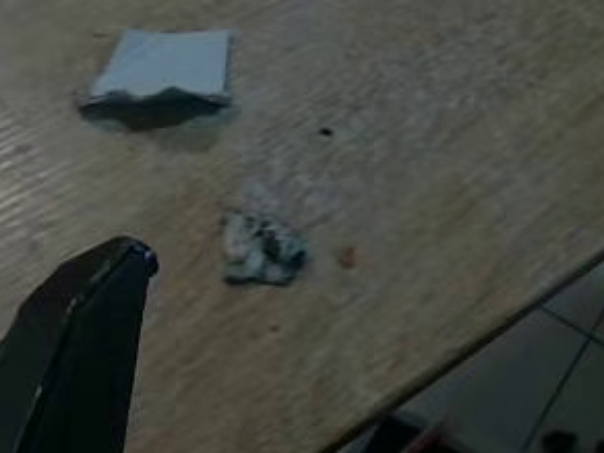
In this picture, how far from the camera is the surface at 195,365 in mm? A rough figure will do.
Roughly 200 mm.

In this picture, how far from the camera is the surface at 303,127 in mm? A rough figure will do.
Roughly 237 mm.

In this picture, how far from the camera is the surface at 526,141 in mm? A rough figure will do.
Roughly 230 mm.

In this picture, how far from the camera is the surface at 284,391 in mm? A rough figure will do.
Roughly 196 mm.

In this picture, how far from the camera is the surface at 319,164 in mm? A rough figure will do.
Roughly 230 mm.

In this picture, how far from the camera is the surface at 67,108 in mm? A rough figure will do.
Roughly 247 mm.

